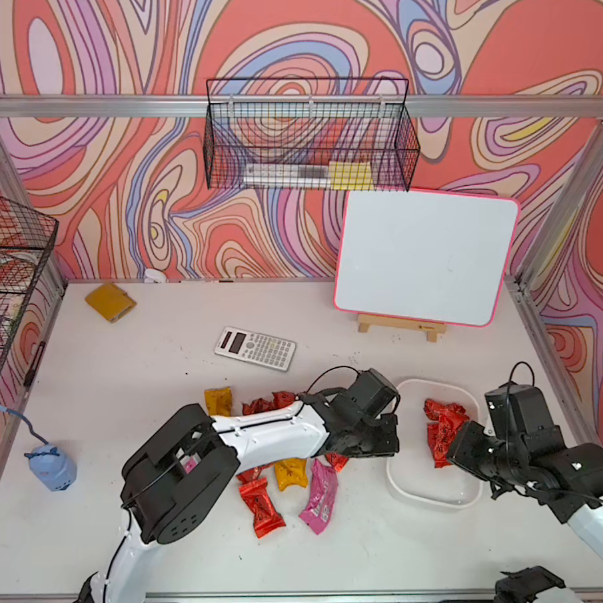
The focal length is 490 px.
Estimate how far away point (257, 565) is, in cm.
83.0
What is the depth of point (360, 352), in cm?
109.2
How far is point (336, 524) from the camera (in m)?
0.861
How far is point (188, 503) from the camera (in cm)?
49.7
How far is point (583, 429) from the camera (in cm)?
100.5
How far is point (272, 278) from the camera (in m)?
1.266
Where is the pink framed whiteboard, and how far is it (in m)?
(432, 256), 1.042 m
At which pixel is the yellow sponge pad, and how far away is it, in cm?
(108, 300), 118.1 cm
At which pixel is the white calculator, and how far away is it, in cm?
(247, 347), 108.2 cm
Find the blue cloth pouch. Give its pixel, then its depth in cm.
(57, 472), 85.7 cm
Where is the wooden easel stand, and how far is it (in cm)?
(433, 331), 106.8 cm
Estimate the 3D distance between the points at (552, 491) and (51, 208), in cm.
107.1
